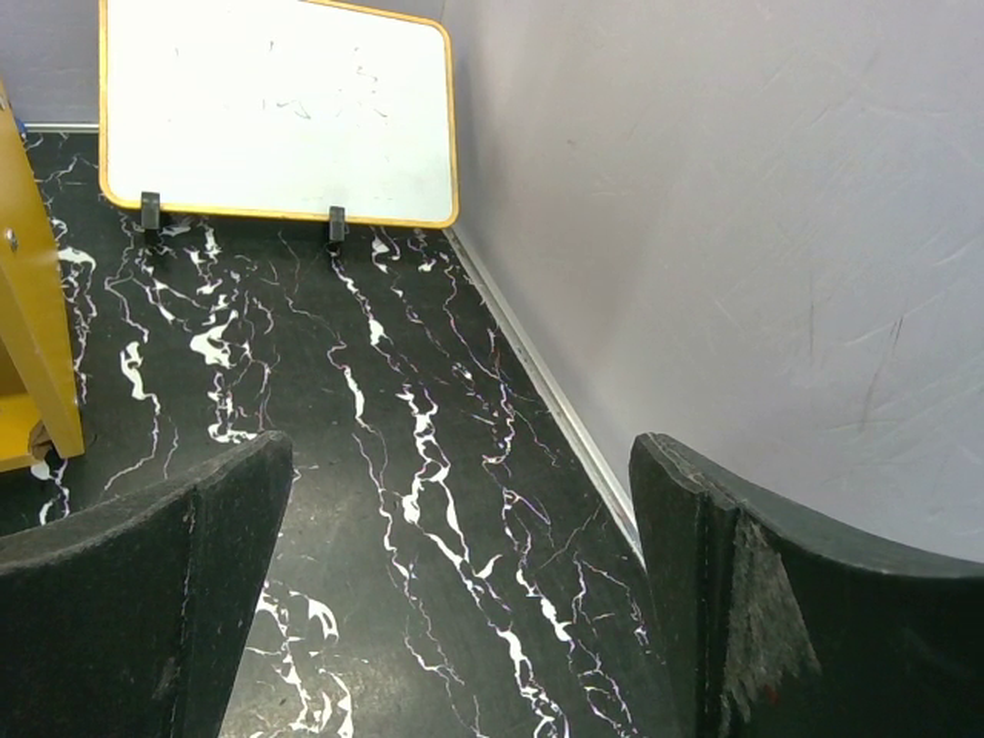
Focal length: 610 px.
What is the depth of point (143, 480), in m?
0.370
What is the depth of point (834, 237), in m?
0.304
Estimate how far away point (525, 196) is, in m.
0.555
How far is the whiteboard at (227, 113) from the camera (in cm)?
51.6
